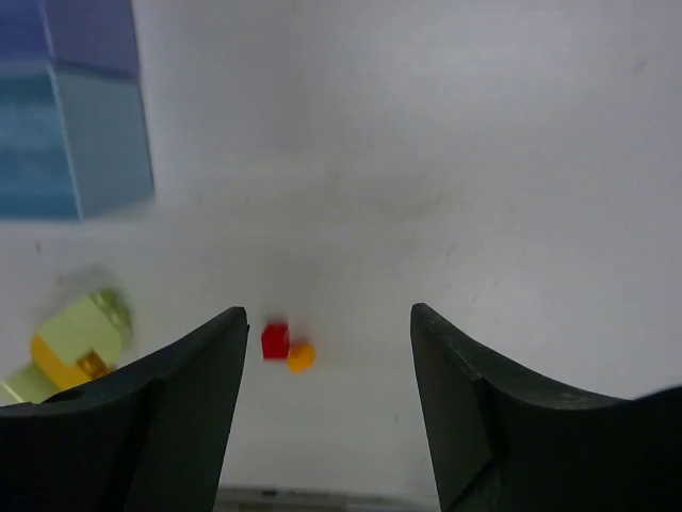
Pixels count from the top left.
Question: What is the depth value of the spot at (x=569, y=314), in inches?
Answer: 10.9 inches

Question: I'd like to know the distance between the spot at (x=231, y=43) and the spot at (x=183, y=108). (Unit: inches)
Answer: 1.9 inches

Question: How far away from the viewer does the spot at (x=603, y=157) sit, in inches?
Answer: 9.7 inches

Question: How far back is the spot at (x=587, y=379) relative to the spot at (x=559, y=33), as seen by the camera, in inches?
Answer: 2.3 inches

